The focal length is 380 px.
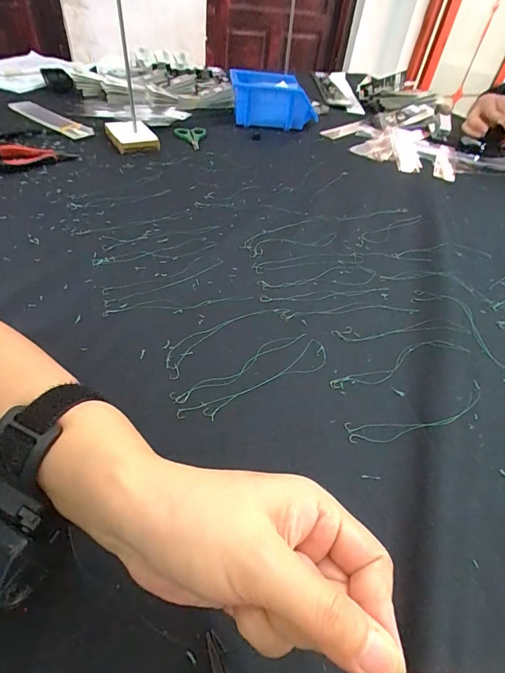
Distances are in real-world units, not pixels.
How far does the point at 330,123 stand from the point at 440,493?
0.882m

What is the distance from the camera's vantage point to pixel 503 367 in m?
0.377

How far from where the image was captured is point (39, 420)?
0.630 feet

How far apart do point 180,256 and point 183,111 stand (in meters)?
0.487

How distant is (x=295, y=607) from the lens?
0.134 m

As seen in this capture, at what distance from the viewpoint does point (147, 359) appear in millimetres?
340

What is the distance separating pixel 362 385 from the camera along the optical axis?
34.5cm

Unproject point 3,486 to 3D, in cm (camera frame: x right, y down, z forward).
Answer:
(-13.1, 7.9, 19.7)

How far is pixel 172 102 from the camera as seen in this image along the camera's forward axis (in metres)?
0.784

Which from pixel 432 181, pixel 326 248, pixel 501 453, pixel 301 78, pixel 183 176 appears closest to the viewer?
pixel 501 453

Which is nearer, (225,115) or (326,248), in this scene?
(326,248)

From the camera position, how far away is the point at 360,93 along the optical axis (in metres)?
1.010

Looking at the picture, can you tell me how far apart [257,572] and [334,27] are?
8.231 ft

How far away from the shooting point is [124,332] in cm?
35.6

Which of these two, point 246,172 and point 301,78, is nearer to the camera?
point 246,172

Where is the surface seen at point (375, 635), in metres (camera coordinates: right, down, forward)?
(0.045, 0.109, 0.137)

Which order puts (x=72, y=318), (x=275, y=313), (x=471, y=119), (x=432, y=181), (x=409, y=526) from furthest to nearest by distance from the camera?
(x=471, y=119) > (x=432, y=181) > (x=275, y=313) > (x=72, y=318) > (x=409, y=526)

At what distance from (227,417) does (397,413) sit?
0.480 feet

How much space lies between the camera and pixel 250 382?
0.333 m

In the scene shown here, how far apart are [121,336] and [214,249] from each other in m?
0.175

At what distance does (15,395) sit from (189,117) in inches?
28.37

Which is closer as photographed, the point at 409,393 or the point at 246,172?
the point at 409,393

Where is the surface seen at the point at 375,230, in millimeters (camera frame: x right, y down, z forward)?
(178, -153, 542)
